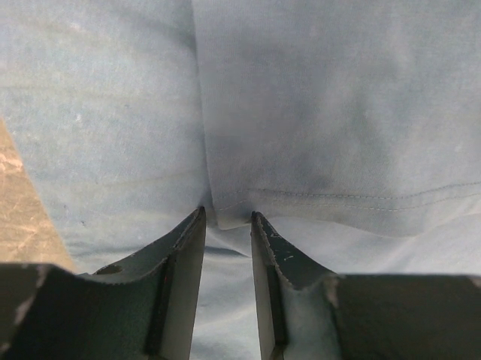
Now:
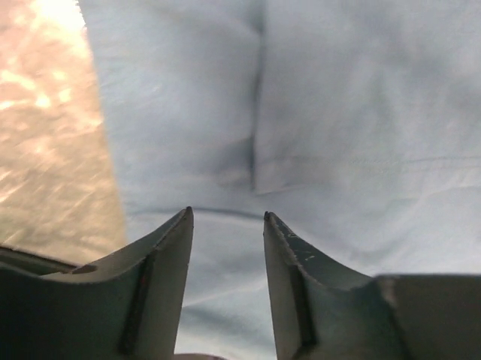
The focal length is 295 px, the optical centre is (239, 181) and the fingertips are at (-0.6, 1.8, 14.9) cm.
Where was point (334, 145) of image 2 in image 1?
[308, 177]
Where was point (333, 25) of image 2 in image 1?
[292, 32]
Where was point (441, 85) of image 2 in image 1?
[446, 101]
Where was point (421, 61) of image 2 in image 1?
[417, 73]
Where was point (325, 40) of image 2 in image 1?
[282, 52]
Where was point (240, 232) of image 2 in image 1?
[211, 265]
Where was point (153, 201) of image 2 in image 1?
[102, 240]
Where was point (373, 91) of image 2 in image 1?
[353, 111]
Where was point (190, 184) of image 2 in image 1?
[143, 221]
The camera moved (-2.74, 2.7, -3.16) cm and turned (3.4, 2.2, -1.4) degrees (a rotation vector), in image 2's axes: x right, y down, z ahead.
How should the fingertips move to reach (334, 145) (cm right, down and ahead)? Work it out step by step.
Same point in image 1: (308, 177)
Lens distortion: small
With the camera's turn undone = (308, 177) rotated by (-3.4, -2.2, 1.4) degrees = (296, 196)
Parallax in y = 196 - 145 = 51 px
Pixels from centre = 196 - 181 = 15 px
Depth = (focal length × move down - pixels from centre × move ahead) / parallax = (295 × 2.7 - 15 × (-3.16)) / 51 = (796.5 - (-47.4)) / 51 = 843.9 / 51 = 16.5 cm
Right of the camera = (x - centre x) × depth / focal length = (334 - 239) × 16.5 / 295 = 5.3 cm
Down from the camera = (y - centre y) × depth / focal length = (145 - 181) × 16.5 / 295 = -2.0 cm
From the fingertips = (right, down, depth) - fingertips = (5.3, -2.0, 16.5) - (-0.6, 1.8, 14.9) = (5.9, -3.8, 1.6) cm
Is that point where the fingertips would close? no
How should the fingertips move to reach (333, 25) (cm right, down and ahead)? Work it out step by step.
Same point in image 1: (292, 32)
Lens distortion: small
With the camera's turn undone = (292, 32) rotated by (-3.4, -2.2, 1.4) degrees = (282, 55)
Parallax in x = 282 - 333 = -51 px
Pixels from centre = 282 - 239 = 43 px
Depth = (focal length × move right - pixels from centre × move ahead) / parallax = (295 × (-2.74) - 43 × (-3.16)) / (-51) = (-808.3 - (-135.88)) / (-51) = -672.42 / (-51) = 13.2 cm
Right of the camera ≈ 4.3 cm
Down from the camera ≈ -7.1 cm
From the fingertips = (right, down, depth) - fingertips = (4.3, -7.1, 13.2) - (-0.6, 1.8, 14.9) = (4.9, -8.9, -1.7) cm
Is that point where the fingertips would close? no
